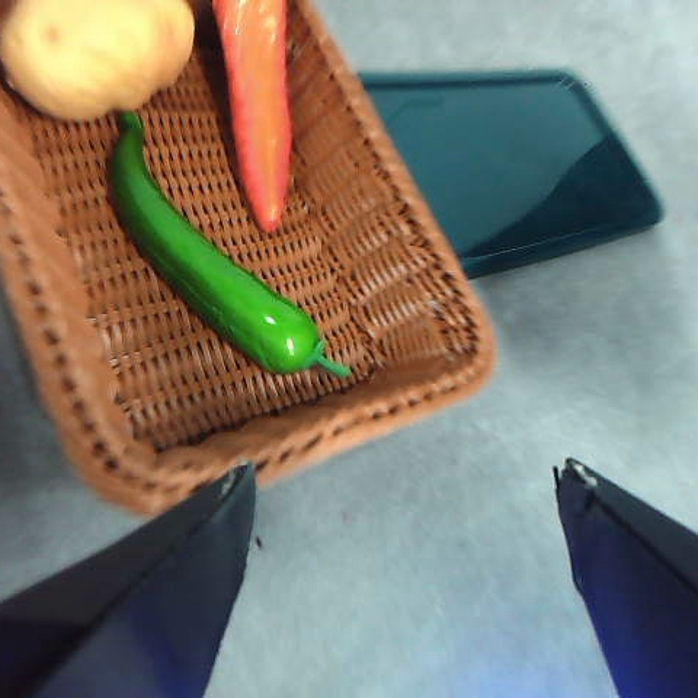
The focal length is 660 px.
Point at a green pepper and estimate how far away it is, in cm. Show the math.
Pixel: (211, 278)
Opposite edges: (112, 152), (299, 371)
Span in pixels = √((299 - 112)² + (371 - 152)²) = 288 px
Actual span ≈ 14.0 cm
Depth = focal length · actual span / span in pixels = 660 · 14.0 / 288 = 32.1 cm
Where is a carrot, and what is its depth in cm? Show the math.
Pixel: (261, 102)
Opposite edges: (231, 116), (289, 114)
Span in pixels = √((289 - 231)² + (116 - 114)²) = 58 px
Actual span ≈ 3.0 cm
Depth = focal length · actual span / span in pixels = 660 · 3.0 / 58 = 34.1 cm
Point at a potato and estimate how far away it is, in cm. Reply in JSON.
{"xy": [95, 50], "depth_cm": 29.6}
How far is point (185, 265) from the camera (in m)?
0.297
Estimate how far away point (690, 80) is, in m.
0.697
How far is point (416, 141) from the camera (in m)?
0.453
